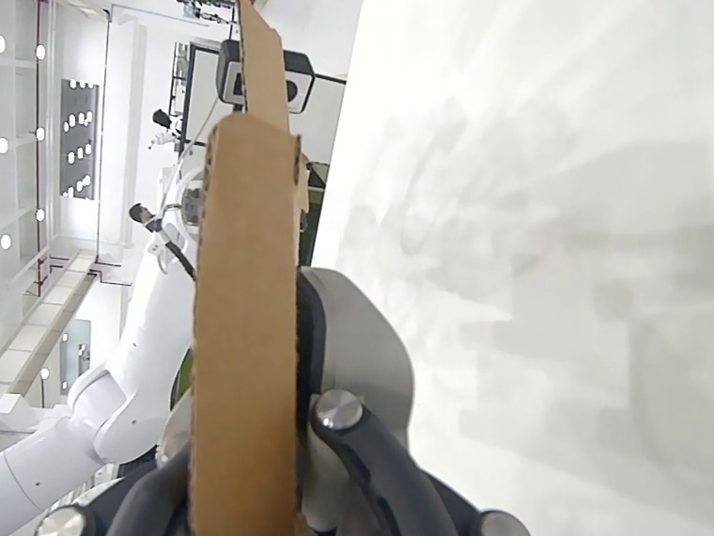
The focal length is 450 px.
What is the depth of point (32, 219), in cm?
635.4
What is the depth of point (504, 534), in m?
0.067
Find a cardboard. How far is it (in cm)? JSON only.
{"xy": [250, 530], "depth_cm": 7.2}
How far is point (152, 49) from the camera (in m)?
5.974
